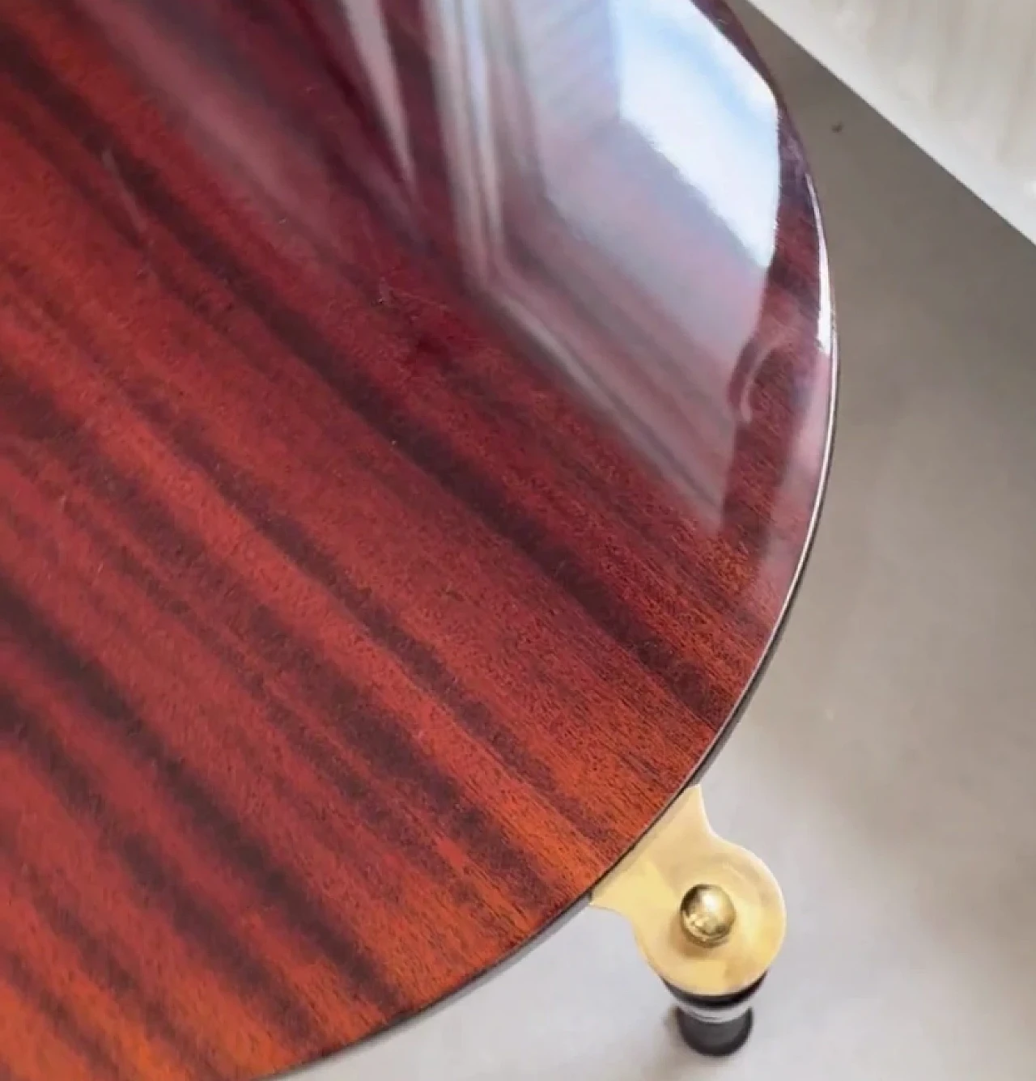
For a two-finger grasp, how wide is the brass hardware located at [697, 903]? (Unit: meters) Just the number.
0.045
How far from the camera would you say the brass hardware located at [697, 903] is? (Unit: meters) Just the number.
0.618
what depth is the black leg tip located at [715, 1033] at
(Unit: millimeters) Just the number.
714
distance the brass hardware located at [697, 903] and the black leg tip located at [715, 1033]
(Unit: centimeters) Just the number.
11.6
